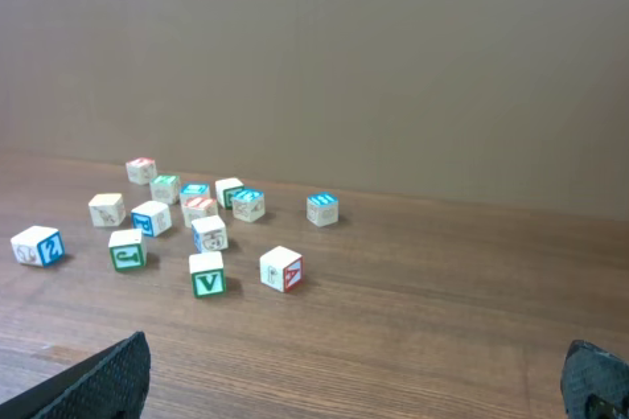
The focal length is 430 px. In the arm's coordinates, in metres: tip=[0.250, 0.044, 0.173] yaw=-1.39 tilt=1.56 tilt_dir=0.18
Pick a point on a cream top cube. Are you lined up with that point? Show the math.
Cream top cube: pixel (204, 262)
Where the gripper would land, going straight down: below the image
Offset right in the image ≈ -0.136 m
Offset up in the image ≈ 0.266 m
Image right, in the arm's axes = (cos(yaw), sin(yaw)) = (cos(-1.39), sin(-1.39)) = (0.180, -0.984)
Image up, in the arm's axes = (-sin(yaw), cos(yaw)) = (0.984, 0.180)
Move = offset right × image right + offset up × image up = -0.136 × (0.180, -0.984) + 0.266 × (0.984, 0.180) = (0.237, 0.182) m
Goal = tip + move = (0.250, 0.044) + (0.237, 0.182) = (0.487, 0.226) m
Distance to move = √(0.237² + 0.182²) = 0.299 m
Lined up (within 0.02 m)? 0.299 ≥ 0.02, so no
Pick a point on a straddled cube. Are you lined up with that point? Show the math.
Straddled cube: pixel (127, 249)
Where the gripper would land, going straight down: below the image
Offset right in the image ≈ -0.224 m
Offset up in the image ≈ 0.295 m
Image right, in the arm's axes = (cos(yaw), sin(yaw)) = (cos(-1.39), sin(-1.39)) = (0.180, -0.984)
Image up, in the arm's axes = (-sin(yaw), cos(yaw)) = (0.984, 0.180)
Move = offset right × image right + offset up × image up = -0.224 × (0.180, -0.984) + 0.295 × (0.984, 0.180) = (0.250, 0.274) m
Goal = tip + move = (0.250, 0.044) + (0.250, 0.274) = (0.500, 0.318) m
Distance to move = √(0.250² + 0.274²) = 0.371 m
Lined up (within 0.02 m)? 0.371 ≥ 0.02, so no
